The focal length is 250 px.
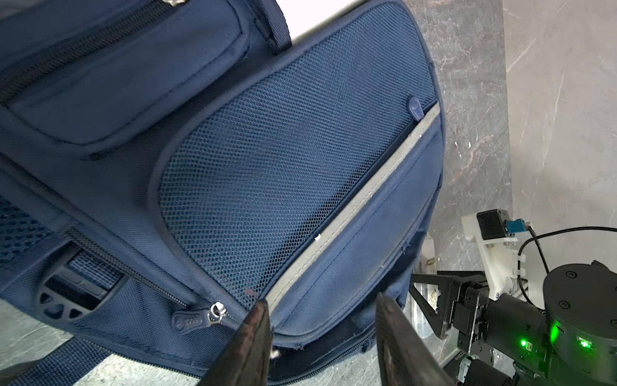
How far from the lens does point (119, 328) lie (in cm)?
16.2

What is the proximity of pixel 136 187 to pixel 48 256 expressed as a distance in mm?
59

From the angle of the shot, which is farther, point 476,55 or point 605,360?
point 476,55

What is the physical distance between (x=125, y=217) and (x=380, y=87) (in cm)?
18.9

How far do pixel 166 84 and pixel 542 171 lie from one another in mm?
732

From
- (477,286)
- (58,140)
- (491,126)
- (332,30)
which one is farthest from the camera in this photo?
(491,126)

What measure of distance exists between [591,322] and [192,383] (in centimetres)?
30.1

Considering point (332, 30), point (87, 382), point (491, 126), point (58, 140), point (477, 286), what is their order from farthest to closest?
point (491, 126) > point (477, 286) > point (87, 382) > point (332, 30) > point (58, 140)

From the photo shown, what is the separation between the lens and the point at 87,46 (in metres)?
0.12

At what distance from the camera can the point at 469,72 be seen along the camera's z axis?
0.45 metres

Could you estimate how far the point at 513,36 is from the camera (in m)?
0.53

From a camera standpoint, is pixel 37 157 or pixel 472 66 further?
pixel 472 66

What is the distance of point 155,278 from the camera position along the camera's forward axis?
15.5cm

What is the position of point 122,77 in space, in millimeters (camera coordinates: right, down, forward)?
(-88, -52, 124)

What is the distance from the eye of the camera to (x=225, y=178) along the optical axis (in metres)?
0.14

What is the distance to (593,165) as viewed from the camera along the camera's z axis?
1.548 ft

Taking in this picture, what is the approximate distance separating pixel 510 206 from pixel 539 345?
16.52 inches

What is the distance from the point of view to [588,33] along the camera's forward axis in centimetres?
43.9

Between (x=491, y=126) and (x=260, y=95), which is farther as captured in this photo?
(x=491, y=126)

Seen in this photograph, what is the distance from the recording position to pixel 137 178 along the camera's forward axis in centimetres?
13.2

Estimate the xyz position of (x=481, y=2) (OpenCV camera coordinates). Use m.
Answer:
(0.350, -0.360, 0.465)

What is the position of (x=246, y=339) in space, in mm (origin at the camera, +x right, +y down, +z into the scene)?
(-17, 38, 76)

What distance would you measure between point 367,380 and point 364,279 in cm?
19.7
